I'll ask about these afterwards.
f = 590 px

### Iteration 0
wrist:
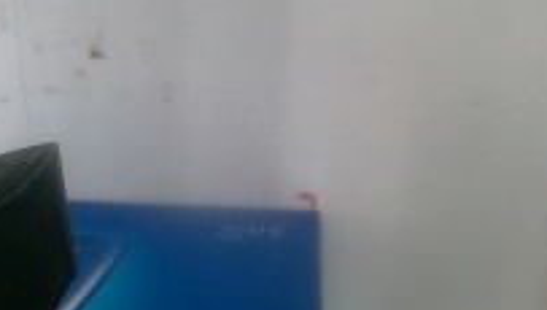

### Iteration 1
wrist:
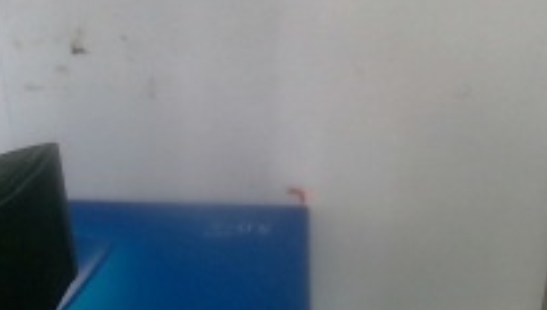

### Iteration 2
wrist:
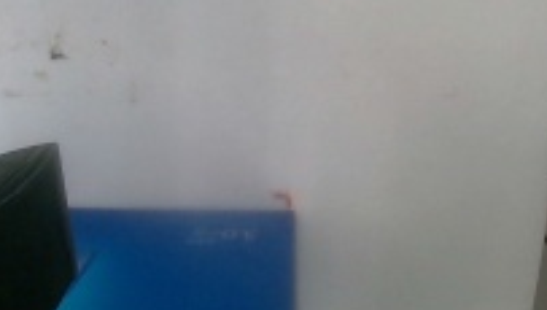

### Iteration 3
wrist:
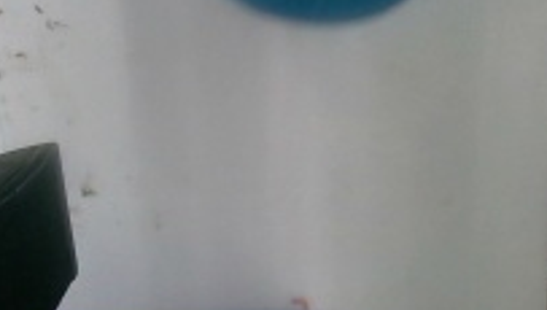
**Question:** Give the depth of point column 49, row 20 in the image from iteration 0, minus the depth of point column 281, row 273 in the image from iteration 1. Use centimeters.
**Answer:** 4.1

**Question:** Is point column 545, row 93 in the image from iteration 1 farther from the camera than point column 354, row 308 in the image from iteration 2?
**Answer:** Nope

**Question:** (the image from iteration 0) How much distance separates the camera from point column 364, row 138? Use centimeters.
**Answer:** 31.2

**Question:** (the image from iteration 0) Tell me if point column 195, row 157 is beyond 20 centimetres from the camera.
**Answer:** Yep

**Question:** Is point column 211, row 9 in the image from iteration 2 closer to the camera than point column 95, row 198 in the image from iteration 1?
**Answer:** Yep

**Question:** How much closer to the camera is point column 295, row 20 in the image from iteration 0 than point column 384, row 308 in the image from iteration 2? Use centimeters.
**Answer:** 4.6

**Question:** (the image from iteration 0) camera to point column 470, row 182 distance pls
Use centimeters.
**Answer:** 31.7

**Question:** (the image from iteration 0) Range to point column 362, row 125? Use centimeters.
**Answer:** 30.9

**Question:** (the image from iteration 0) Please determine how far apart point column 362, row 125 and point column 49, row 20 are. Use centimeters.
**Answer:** 16.9

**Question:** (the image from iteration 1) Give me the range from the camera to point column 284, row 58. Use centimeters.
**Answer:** 29.5

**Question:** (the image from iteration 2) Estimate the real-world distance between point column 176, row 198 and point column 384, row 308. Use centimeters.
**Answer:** 13.6

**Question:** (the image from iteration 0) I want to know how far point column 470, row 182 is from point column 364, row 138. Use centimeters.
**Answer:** 6.3

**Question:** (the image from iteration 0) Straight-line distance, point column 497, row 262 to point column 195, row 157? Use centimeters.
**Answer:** 18.1

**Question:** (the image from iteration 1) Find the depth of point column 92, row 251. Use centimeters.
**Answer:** 27.5

